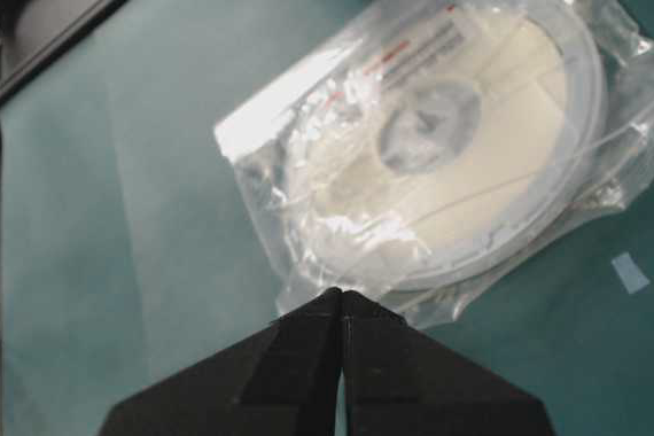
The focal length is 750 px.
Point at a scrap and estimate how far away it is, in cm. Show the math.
Location: (629, 272)
Endpoints: (616, 256), (641, 289)
Span in the image = sqrt((641 - 616)**2 + (289 - 256)**2) = 41 px
Real span ~ 1.7 cm
Depth = focal length * real span / span in the image = 750 * 1.7 / 41 = 31.1 cm
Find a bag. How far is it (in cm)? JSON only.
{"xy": [638, 103], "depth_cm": 32.5}
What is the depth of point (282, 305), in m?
0.387
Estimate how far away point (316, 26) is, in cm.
45.9
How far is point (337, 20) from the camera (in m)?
0.451
